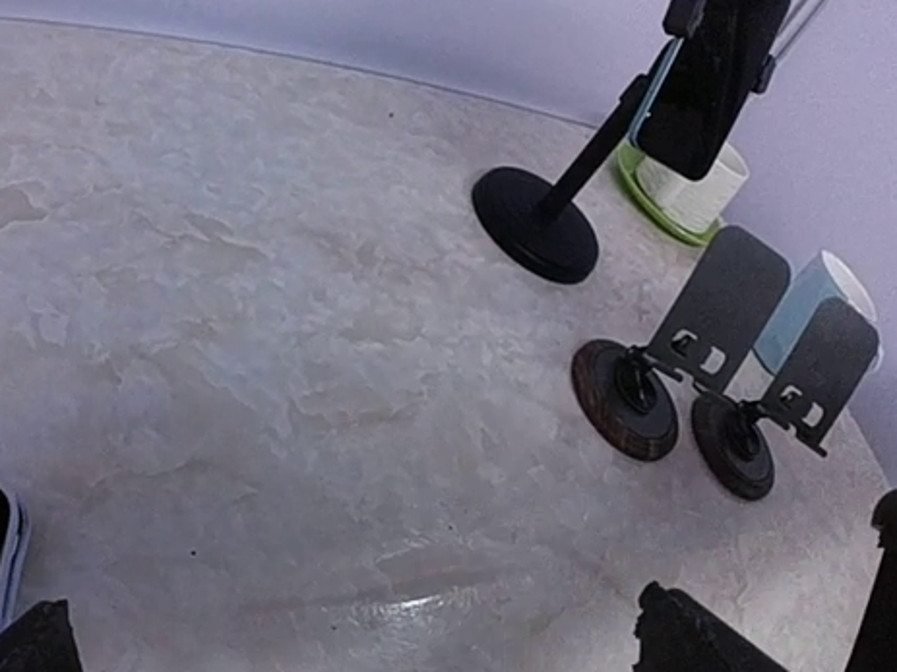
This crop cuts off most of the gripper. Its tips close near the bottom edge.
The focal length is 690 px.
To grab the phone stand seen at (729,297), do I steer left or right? right
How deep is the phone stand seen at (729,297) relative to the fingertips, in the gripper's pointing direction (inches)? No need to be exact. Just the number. 11
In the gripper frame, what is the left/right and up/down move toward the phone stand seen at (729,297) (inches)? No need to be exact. 9 right, then 3 down
